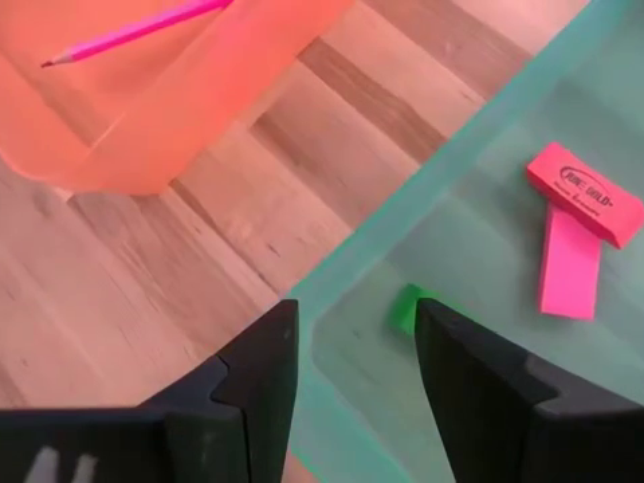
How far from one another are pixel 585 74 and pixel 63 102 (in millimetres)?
261

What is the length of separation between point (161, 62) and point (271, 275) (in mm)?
127

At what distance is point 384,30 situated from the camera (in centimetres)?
21.5

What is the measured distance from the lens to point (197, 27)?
226mm

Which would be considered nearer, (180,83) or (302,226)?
(180,83)

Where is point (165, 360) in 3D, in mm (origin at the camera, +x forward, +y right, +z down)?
(203, -74, 56)

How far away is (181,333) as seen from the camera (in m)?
0.205

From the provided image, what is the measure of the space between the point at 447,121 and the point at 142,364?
184mm

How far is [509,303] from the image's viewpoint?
191 mm

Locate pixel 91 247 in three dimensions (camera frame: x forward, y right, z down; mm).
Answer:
(215, -115, 3)

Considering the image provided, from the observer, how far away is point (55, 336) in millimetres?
211

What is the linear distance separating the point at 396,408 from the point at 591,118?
0.158 m

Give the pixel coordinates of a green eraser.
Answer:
(411,307)

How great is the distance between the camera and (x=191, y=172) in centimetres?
21.6

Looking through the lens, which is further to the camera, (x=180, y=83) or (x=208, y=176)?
(x=208, y=176)

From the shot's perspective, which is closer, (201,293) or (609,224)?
(609,224)

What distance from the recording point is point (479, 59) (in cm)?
20.8

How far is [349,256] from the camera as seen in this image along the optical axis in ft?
0.660
